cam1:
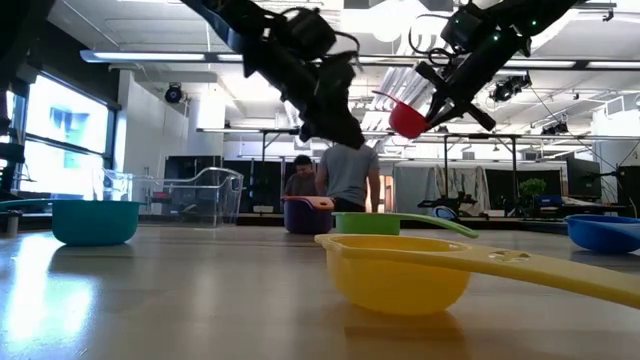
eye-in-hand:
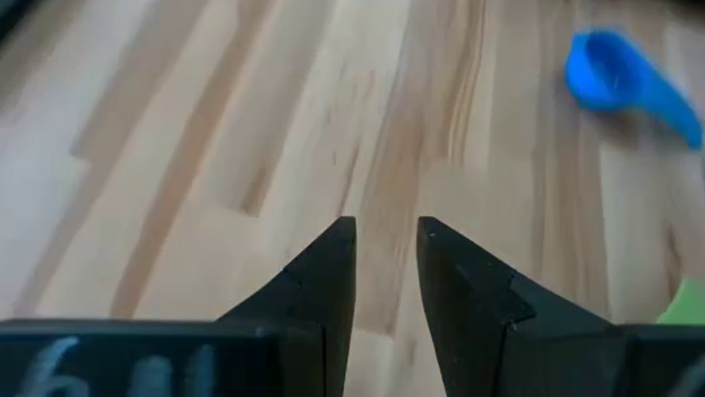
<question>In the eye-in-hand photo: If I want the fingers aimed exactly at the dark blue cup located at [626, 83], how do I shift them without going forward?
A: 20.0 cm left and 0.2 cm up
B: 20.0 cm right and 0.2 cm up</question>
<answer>B</answer>
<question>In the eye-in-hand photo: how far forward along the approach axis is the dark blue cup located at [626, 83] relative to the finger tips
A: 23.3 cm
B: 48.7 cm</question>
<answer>A</answer>
